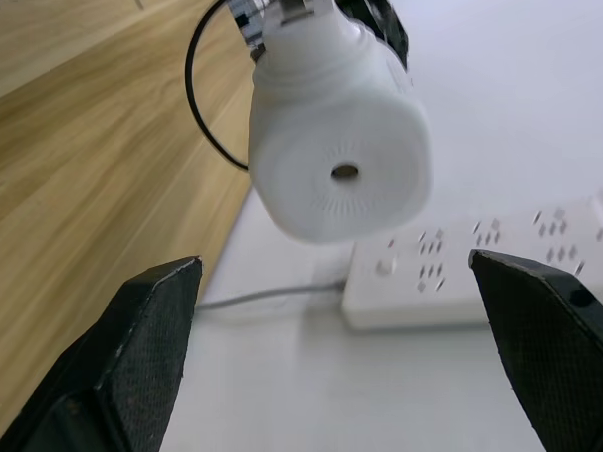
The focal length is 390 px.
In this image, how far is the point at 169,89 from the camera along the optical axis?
0.435 metres

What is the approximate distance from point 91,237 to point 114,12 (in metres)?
0.225

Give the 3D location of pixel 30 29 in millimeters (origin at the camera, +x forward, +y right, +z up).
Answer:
(282, -197, 143)

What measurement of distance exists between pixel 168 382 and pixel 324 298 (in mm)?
251

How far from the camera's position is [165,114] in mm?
418

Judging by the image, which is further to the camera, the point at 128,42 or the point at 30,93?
the point at 128,42

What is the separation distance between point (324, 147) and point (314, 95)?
0.016 m

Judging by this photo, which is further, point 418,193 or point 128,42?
point 128,42

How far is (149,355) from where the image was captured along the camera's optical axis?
0.069 m

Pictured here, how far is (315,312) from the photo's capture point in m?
0.317

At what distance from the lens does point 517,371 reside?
0.080 metres

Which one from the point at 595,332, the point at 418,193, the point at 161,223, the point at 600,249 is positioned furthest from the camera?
the point at 161,223

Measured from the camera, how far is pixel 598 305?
6.7 cm

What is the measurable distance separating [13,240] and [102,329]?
9.68 inches

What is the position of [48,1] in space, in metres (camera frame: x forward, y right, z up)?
(0.303, -0.198, 0.176)

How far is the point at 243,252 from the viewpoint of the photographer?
0.440 meters

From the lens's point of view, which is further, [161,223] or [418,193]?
[161,223]

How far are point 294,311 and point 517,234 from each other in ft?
0.588

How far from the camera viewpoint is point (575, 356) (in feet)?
0.209

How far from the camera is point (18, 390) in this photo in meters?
0.241

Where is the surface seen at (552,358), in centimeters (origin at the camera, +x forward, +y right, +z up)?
(6.9, 4.5, -2.4)

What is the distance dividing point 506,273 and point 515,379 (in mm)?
23

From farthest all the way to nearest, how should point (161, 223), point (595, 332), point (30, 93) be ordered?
point (161, 223) > point (30, 93) > point (595, 332)
